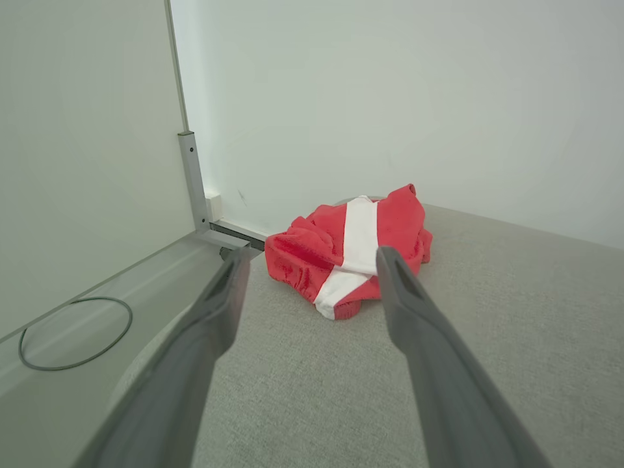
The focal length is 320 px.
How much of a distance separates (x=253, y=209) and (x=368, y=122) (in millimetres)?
435

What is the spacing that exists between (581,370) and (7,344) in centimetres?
101.4

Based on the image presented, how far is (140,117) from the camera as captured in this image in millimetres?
766

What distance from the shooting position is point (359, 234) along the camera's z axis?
14.05 inches

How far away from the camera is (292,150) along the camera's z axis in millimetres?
825

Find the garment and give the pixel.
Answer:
(349, 250)

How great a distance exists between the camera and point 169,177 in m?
0.875

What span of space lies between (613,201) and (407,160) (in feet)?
1.202

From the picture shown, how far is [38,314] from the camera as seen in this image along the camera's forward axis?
0.663 m

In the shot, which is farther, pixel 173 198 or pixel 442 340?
pixel 173 198

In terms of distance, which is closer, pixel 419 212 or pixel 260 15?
pixel 419 212

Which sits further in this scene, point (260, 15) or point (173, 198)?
point (173, 198)

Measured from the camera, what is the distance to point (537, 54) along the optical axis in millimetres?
517

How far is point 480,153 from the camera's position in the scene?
610 mm

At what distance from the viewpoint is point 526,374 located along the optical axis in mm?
232

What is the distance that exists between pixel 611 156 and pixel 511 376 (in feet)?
1.652

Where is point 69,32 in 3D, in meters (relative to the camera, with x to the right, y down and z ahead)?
(-0.477, -0.397, 0.600)

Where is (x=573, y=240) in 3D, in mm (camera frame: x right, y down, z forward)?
(351, 9, 412)
